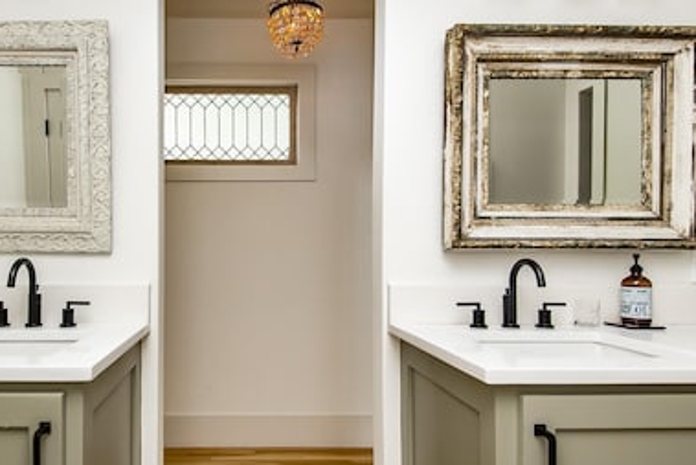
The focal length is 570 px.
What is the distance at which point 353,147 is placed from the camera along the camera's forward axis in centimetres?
314

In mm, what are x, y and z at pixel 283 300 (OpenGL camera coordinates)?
(-364, -372, -3097)

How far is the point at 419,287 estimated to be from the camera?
1892mm

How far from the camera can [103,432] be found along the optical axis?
1.34 m

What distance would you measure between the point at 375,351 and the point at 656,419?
3.01ft

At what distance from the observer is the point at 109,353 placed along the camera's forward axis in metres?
1.26

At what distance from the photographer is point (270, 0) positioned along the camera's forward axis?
2.82 metres

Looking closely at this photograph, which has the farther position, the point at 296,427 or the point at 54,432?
the point at 296,427

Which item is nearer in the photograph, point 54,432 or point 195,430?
point 54,432

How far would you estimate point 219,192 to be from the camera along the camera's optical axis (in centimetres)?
305

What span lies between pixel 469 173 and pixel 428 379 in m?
0.68

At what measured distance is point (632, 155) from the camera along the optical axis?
6.47 ft

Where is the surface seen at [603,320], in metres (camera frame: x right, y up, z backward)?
(0.82, -0.29, -1.96)

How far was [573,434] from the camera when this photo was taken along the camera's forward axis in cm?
121

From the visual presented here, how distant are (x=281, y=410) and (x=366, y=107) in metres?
1.72

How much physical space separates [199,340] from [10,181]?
4.99ft

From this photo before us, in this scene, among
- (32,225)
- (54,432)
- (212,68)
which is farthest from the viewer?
(212,68)

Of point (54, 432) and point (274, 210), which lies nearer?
point (54, 432)

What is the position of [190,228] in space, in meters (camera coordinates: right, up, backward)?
(-0.87, 0.02, -3.02)

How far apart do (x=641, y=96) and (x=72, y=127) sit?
1.85m

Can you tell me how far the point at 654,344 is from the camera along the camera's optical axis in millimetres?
1571

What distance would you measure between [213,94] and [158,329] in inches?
66.3

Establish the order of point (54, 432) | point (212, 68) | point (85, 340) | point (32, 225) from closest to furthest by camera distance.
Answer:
point (54, 432)
point (85, 340)
point (32, 225)
point (212, 68)
